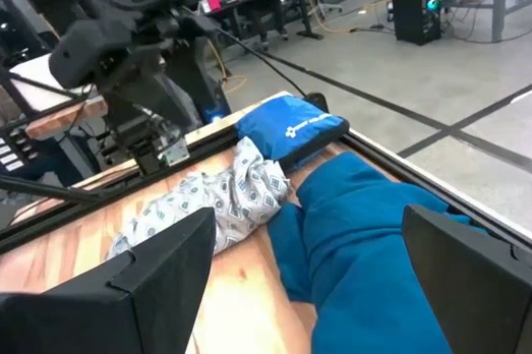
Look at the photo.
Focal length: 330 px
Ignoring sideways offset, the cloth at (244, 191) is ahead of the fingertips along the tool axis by 34.7 cm.
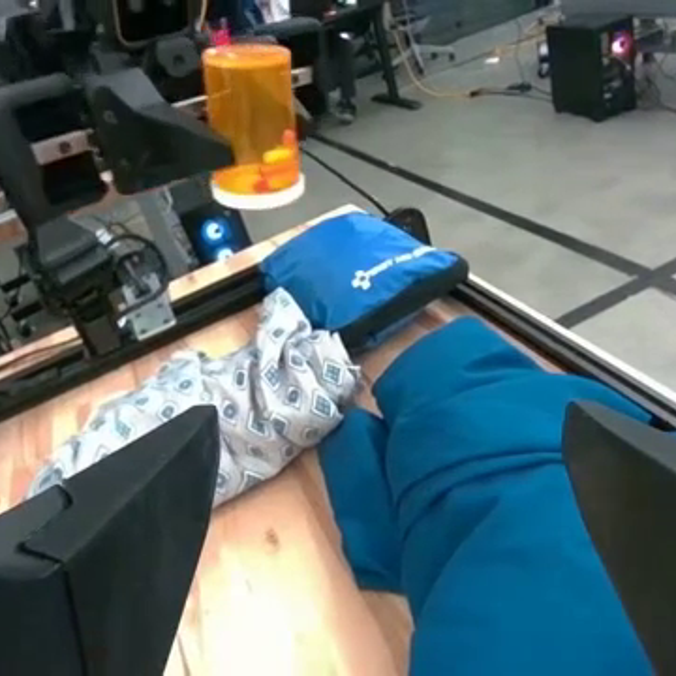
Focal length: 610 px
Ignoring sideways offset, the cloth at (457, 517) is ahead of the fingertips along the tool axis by 18.9 cm.
